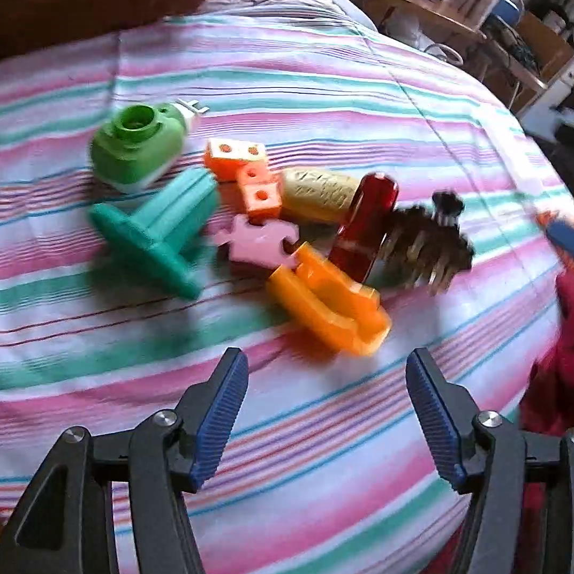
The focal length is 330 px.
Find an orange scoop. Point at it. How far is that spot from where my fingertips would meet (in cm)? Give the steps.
Where the fingertips would meet: at (325, 352), depth: about 13.1 cm
Orange scoop: at (329, 301), depth: about 18.1 cm
Forward = object depth - fingertip depth = 18.1 - 13.1 = 5.0 cm
Right of the fingertips: about 0.2 cm
Down from the fingertips: about -1.5 cm
Total distance = sqrt(forward^2 + right^2 + down^2) = sqrt(5.0^2 + 0.2^2 + (-1.5)^2) = 5.2 cm
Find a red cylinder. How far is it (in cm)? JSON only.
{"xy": [368, 226], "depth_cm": 18.9}
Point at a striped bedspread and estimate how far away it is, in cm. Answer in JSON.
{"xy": [333, 69], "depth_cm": 33.4}
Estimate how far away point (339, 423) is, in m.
0.163
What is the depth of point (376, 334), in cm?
17.5
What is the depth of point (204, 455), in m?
0.068
